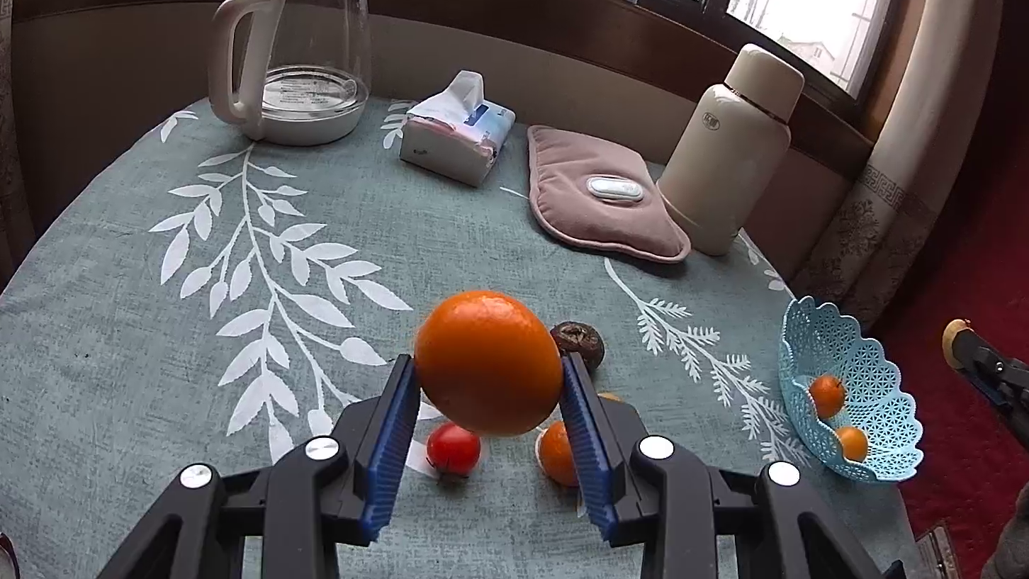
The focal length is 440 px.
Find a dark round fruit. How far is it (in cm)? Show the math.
Location: (573, 337)
Opposite edges: (557, 325), (602, 358)
Size in the image = √((602 - 557)² + (358 - 325)²) = 56 px
Real size ≈ 3.8 cm
Depth = focal length · real size / size in the image = 440 · 3.8 / 56 = 29.9 cm
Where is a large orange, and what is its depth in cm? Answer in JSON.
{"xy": [487, 363], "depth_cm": 10.0}
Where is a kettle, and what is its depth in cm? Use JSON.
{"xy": [306, 65], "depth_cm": 40.2}
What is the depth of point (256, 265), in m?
0.273
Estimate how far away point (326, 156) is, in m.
0.407
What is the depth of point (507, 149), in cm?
52.9
